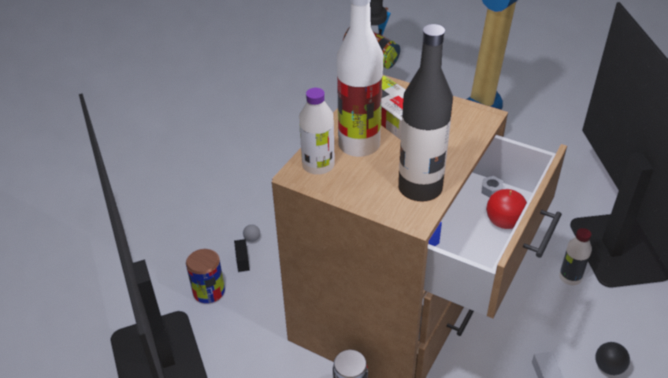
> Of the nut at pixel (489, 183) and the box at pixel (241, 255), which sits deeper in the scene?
The box.
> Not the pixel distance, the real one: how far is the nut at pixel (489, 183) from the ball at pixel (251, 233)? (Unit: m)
0.60 m.
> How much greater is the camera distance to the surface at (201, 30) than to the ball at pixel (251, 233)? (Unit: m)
0.76 m.
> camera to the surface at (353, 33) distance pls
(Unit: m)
1.16 m.
